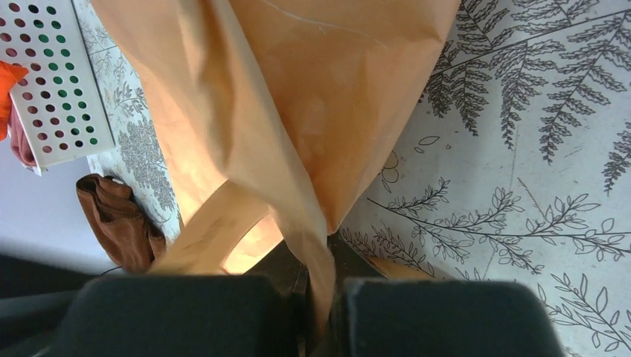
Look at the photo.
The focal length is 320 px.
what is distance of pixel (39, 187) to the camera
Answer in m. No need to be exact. 0.55 m
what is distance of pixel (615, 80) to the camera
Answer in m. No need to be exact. 0.09 m
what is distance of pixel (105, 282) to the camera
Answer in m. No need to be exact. 0.03 m
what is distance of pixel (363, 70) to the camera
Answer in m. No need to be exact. 0.13 m
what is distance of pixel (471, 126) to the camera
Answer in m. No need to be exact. 0.12 m
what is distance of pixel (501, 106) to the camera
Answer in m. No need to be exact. 0.11 m
